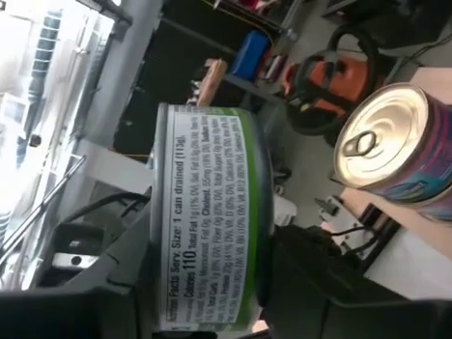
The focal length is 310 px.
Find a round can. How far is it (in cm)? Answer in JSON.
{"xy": [211, 212], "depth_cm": 8.2}
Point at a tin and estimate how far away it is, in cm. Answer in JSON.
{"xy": [440, 208], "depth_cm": 22.5}
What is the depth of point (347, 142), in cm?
27.4
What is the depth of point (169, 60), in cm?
445.9
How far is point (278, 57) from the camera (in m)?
3.829
